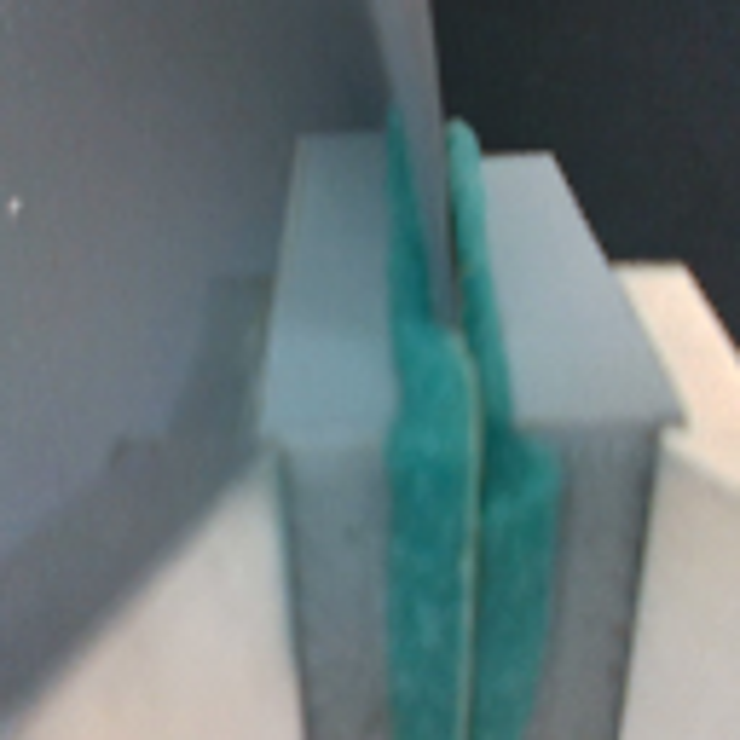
Give the depth of point (505, 95) relative to the camera. [inches] Leave out the unit.
7.7
For this image, determine the depth of point (696, 193). [inches] Leave out the unit.
8.0
For the log: distance between point (488, 153) and point (696, 193) (inches)? Leave out the unit.
2.4
Point (638, 251) from point (505, 95), distance (inches)? Leave out the unit.
2.1
How far away does point (650, 130) sit from the point where this was shot (inches)? Leave out the unit.
7.8
For this image, determine the depth of point (488, 153). [inches] Leave out the unit.
7.9
